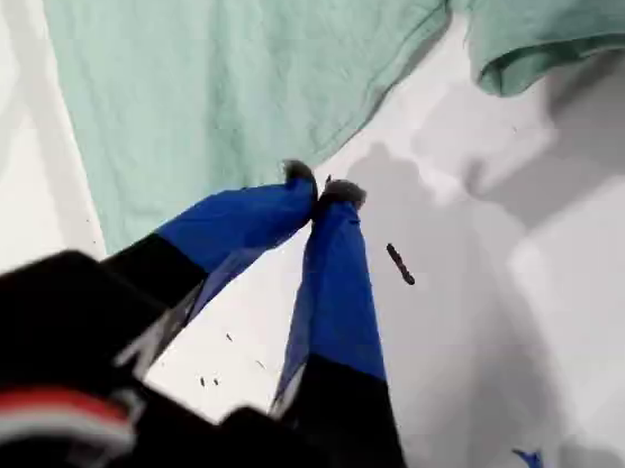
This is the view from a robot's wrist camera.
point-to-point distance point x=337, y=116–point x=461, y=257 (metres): 0.069
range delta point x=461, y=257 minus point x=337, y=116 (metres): -0.029
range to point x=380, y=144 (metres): 0.190
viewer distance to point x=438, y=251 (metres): 0.177
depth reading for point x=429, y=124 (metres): 0.177
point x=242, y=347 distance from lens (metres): 0.239
